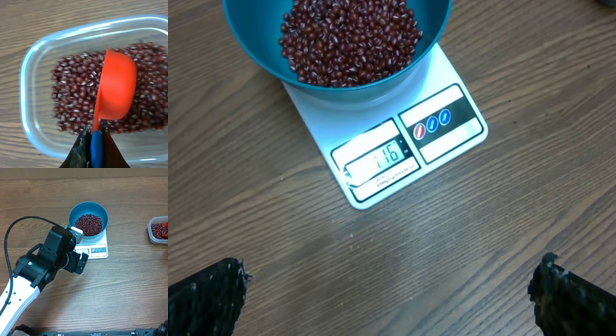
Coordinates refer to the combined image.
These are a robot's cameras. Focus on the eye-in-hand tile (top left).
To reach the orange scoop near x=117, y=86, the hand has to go right.
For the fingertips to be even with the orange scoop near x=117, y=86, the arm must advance 30 mm.
